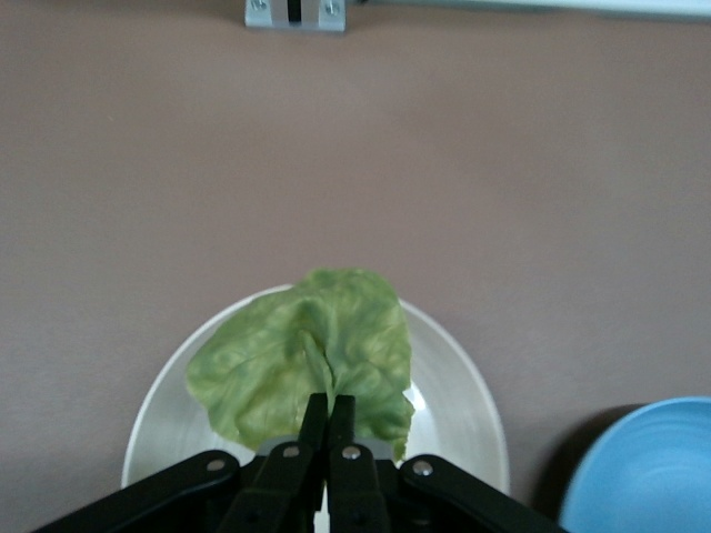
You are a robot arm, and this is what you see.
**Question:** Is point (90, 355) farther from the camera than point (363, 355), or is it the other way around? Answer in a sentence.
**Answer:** Of the pair point (90, 355) and point (363, 355), the one farther out is point (90, 355).

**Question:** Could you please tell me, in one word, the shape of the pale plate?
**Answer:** Round

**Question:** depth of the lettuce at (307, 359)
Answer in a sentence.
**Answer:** In camera coordinates, the lettuce at (307, 359) has a depth of 16.0 cm.

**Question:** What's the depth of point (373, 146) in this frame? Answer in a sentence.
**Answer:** The distance from the camera to point (373, 146) is 31.7 cm.

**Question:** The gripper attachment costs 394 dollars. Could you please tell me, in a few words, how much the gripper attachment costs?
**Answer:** 394 dollars

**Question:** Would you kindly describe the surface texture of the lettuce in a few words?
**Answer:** Wrinkled, with visible veins

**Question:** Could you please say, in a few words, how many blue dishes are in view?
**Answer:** One blue dish

